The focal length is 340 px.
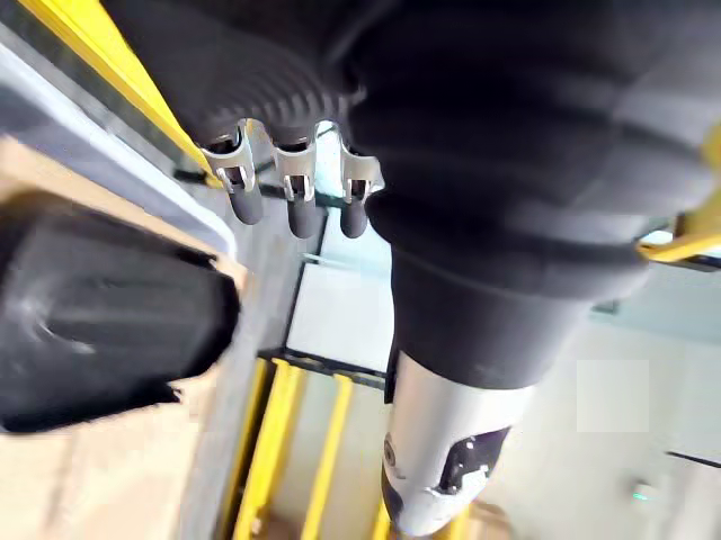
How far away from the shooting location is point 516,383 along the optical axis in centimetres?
6.9

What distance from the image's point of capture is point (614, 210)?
0.157 feet

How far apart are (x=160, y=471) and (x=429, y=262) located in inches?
18.75

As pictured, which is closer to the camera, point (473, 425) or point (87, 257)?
point (473, 425)

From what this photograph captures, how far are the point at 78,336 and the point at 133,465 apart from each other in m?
0.18

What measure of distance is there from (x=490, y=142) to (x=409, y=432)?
0.09m

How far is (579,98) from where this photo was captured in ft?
0.14

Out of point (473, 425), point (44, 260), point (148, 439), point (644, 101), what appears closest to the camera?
point (644, 101)

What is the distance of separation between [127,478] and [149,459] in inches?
1.14

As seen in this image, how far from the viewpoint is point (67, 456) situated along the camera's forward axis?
26.0 centimetres

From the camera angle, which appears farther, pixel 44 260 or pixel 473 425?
pixel 44 260

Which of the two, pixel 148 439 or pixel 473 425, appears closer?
pixel 473 425

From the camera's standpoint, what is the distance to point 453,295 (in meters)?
0.06

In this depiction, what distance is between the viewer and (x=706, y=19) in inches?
1.76

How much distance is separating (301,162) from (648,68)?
10.9cm

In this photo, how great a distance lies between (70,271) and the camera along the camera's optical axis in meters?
0.23

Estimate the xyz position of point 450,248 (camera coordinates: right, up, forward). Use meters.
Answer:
(0.014, 0.006, 0.057)

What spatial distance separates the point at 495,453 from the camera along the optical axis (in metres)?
0.11

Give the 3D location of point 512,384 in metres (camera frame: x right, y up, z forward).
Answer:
(0.029, -0.021, 0.069)

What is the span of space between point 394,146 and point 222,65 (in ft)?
0.13

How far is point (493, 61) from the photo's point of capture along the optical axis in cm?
4.3

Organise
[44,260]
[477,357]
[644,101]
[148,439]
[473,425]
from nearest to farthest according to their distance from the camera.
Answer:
[644,101]
[477,357]
[473,425]
[44,260]
[148,439]

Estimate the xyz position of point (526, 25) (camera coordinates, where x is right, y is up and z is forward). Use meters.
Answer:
(0.019, 0.030, 0.040)
